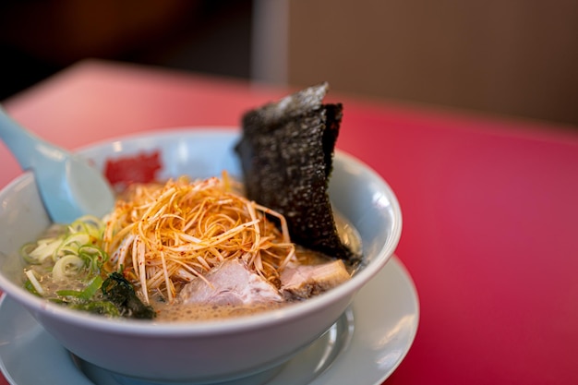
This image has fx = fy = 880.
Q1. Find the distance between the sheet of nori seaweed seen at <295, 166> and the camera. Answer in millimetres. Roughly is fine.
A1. 447 millimeters

